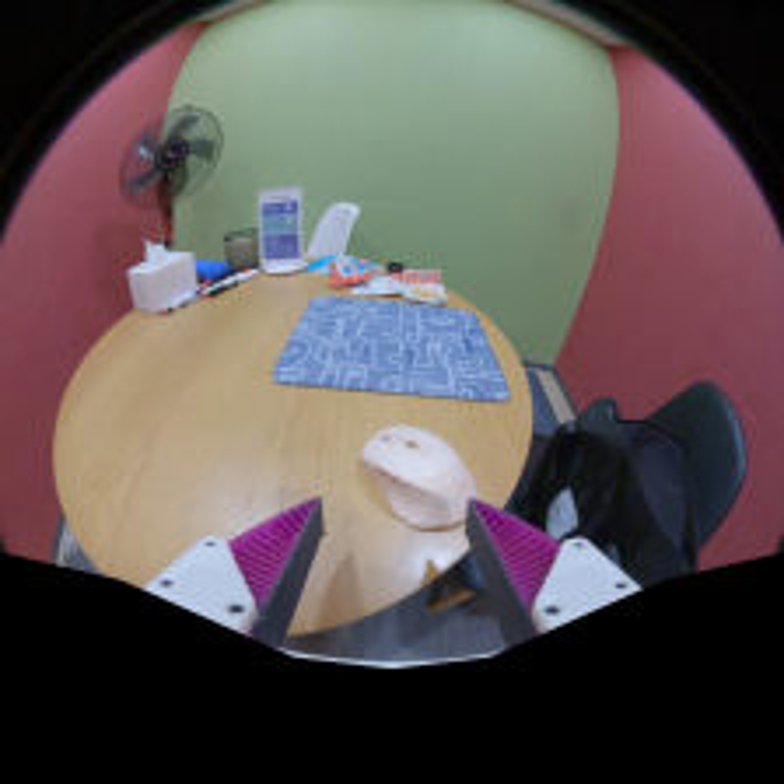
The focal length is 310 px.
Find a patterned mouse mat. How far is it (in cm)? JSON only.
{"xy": [390, 344], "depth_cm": 43.6}
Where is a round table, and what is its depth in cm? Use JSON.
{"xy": [159, 439], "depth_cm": 26.2}
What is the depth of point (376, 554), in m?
0.22
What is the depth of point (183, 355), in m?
0.38
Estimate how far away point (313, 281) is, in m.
0.60
